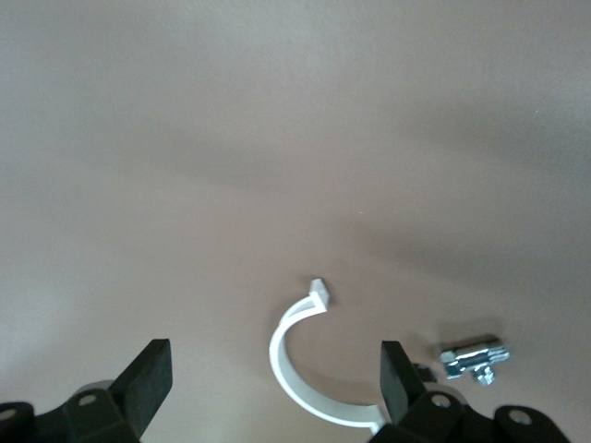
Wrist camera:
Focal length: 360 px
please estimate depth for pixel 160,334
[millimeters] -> 468mm.
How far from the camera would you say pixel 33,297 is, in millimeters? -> 515mm.
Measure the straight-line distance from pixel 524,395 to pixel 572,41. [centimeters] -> 31.6cm.
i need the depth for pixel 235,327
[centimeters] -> 42.5cm.
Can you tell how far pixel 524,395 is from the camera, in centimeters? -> 35.2cm.
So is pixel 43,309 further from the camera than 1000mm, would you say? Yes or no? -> No.
